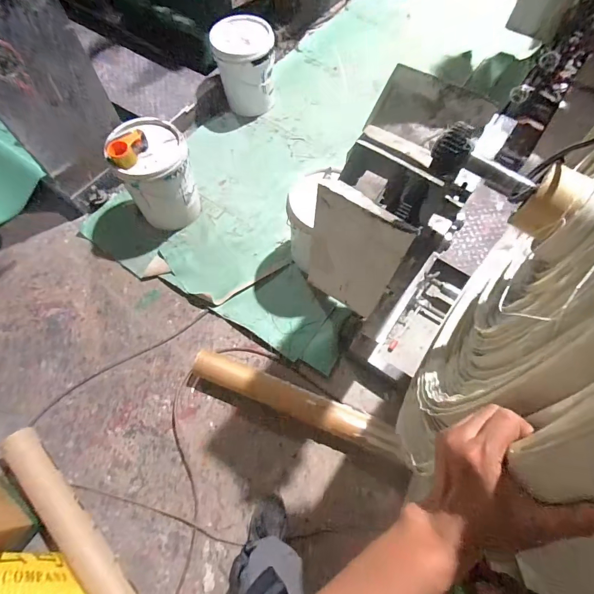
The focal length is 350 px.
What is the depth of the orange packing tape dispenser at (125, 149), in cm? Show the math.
Opposite edges: (107, 160), (147, 140)
Actual size ≈ 17.9 cm
Size in the image = √((147 − 107)² + (160 − 140)²) = 45 px
Distance = focal length × actual size / size in the image = 350 × 17.9 / 45 = 139.2 cm
